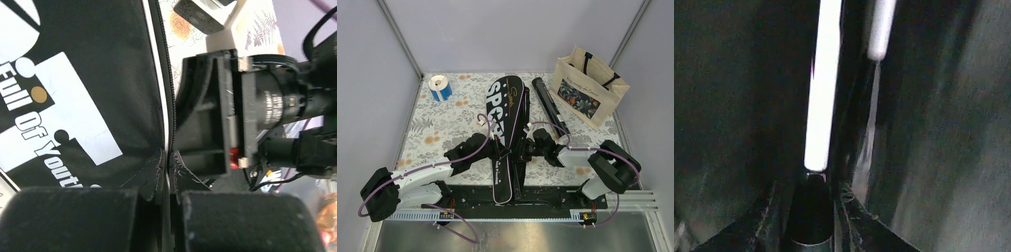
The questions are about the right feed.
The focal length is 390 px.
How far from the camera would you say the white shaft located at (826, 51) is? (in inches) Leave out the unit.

4.6

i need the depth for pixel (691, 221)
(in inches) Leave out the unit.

4.6

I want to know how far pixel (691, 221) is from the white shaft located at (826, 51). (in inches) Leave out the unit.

2.7

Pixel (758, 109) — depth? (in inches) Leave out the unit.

5.1

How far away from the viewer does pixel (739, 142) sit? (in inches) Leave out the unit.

5.0

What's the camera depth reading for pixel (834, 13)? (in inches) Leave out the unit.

4.4

